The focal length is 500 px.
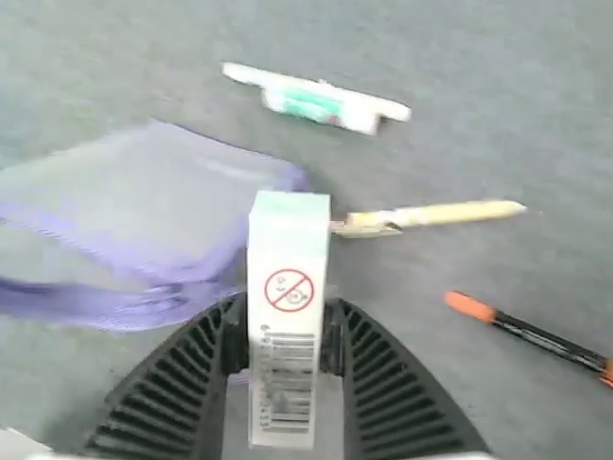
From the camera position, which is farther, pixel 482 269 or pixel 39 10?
pixel 39 10

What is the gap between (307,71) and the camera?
40.1cm

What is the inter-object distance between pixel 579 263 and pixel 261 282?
10.92 inches

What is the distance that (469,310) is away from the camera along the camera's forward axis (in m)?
0.32

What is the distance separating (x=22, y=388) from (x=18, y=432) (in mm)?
29

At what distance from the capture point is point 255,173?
36.9 centimetres

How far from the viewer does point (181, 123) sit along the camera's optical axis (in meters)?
0.40

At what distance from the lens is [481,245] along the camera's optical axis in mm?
332

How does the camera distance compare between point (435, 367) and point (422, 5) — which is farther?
point (422, 5)

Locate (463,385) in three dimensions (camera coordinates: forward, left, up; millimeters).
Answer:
(302, -95, -94)

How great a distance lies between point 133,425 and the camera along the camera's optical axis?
86 mm

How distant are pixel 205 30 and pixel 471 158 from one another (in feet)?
0.81

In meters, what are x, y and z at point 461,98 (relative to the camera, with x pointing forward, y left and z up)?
(0.374, -0.116, 0.099)

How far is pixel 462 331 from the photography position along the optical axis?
313 millimetres

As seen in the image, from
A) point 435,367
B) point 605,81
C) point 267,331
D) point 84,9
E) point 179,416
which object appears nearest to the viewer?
point 179,416

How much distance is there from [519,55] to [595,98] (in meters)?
0.07

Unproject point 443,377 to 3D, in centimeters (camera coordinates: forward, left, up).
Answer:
(30.5, -8.4, -9.0)

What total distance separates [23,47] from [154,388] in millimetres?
458

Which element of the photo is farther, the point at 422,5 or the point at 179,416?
the point at 422,5

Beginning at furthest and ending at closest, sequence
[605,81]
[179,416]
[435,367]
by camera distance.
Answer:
[605,81] > [435,367] > [179,416]

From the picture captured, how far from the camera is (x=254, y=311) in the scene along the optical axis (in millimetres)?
117

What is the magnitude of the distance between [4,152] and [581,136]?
0.44 meters

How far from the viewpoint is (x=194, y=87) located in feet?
1.34
